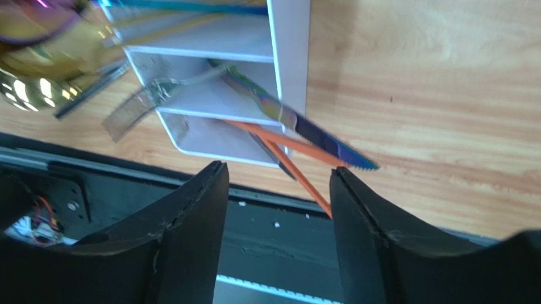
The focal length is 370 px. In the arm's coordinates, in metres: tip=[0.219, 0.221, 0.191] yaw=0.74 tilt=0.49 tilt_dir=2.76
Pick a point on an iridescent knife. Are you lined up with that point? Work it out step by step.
Iridescent knife: at (275, 109)
Spot straight below the gripper: (330, 56)
Offset right in the picture: about -0.024 m
Offset up in the picture: about -0.012 m
Picture right, in the arm's axes = (cos(yaw), sin(yaw)) = (cos(0.74), sin(0.74)) = (0.738, 0.674)
Picture up, in the arm's axes = (-sin(yaw), cos(yaw)) = (-0.674, 0.738)
Move = offset right * picture right + offset up * picture up = -0.024 * (0.738, 0.674) + (-0.012) * (-0.674, 0.738) = (-0.010, -0.025) m
New position = tip + move = (0.219, 0.221) + (-0.010, -0.025) = (0.209, 0.196) m
Length of the move = sqrt((-0.010)^2 + (-0.025)^2) = 0.027 m
Lined up (within 0.02 m)? 0.027 >= 0.02, so no
